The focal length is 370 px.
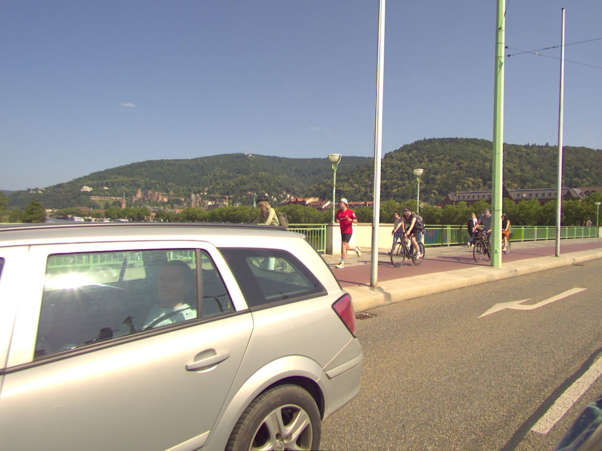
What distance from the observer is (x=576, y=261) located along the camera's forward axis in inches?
575

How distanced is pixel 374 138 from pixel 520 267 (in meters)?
6.89

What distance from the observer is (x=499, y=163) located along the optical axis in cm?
1140

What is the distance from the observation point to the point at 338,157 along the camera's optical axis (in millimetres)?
13214

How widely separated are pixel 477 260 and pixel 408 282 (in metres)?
5.81

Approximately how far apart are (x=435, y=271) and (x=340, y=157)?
5.44 meters

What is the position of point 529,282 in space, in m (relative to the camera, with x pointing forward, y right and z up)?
(9.69, 5.97, -1.41)

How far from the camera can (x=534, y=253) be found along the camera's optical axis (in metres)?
15.7

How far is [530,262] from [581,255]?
495 cm

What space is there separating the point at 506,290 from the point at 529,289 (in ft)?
1.99

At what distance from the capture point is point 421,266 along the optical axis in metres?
10.6

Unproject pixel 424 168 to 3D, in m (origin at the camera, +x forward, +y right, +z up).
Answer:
(16.59, 5.56, 2.46)

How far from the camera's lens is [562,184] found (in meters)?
15.3

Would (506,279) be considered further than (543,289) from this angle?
Yes

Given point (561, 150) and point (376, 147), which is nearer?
point (376, 147)

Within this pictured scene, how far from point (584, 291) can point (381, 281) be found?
457 cm

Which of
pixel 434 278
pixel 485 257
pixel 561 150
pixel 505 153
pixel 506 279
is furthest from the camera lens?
pixel 561 150

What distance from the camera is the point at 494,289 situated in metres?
8.49

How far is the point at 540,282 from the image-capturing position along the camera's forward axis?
958cm

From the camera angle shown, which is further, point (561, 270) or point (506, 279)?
point (561, 270)

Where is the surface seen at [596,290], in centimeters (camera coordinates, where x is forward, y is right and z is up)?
(843, 671, -142)

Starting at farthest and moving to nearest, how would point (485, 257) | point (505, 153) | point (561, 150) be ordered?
point (561, 150), point (485, 257), point (505, 153)

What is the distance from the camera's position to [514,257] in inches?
548
